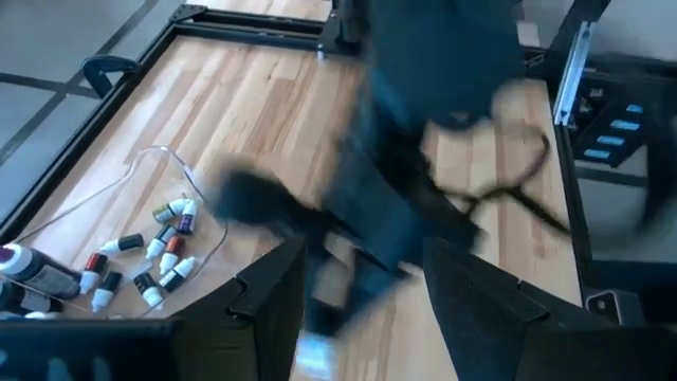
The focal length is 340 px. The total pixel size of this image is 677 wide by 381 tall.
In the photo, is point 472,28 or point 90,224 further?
point 90,224

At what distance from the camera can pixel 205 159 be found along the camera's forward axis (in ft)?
1.73

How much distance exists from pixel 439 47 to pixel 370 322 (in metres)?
0.32

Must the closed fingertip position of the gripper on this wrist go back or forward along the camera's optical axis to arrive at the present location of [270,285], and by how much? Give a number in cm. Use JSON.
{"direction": "back", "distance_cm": 4.0}

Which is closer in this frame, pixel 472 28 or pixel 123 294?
pixel 472 28

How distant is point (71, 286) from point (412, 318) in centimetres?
39.9

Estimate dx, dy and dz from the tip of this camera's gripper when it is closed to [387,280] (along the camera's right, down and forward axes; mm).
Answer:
(22, 42, 128)

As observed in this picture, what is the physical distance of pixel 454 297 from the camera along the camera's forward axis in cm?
8.6

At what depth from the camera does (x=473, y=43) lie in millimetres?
149

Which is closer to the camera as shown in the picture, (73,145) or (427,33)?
(427,33)

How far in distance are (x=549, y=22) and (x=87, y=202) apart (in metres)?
0.89

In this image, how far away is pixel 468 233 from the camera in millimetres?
185

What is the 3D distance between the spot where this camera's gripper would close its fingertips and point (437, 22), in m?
0.10

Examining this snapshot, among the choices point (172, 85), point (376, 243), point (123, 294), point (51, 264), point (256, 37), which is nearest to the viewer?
point (376, 243)

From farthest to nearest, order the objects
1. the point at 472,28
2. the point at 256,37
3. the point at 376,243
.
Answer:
the point at 256,37, the point at 376,243, the point at 472,28

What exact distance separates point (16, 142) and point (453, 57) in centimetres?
235.0

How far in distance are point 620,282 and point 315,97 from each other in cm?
51.0

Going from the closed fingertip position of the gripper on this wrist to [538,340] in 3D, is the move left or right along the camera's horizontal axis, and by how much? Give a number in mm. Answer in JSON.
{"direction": "right", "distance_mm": 23}

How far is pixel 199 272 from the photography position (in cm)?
42.9

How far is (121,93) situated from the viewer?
0.59 metres

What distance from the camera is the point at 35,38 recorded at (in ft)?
7.34

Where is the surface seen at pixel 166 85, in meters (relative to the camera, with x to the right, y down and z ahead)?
(-0.318, -0.197, 0.620)

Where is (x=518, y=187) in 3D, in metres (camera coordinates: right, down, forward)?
(0.258, -0.008, 0.495)

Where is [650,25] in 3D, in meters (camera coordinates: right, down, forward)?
(0.620, -0.336, 0.683)

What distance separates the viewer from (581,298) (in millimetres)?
409

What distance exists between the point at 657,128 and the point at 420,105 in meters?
0.75

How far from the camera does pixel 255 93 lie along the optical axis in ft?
1.99
